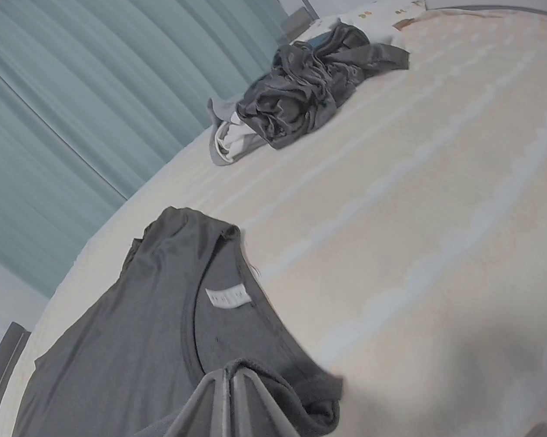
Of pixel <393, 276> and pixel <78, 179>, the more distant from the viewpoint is pixel <78, 179>.
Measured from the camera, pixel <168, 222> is 0.355 meters away.
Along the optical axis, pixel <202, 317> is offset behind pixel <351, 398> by 0.083 meters.
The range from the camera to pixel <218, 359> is 0.133 meters.
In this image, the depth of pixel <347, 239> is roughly 0.158 meters.
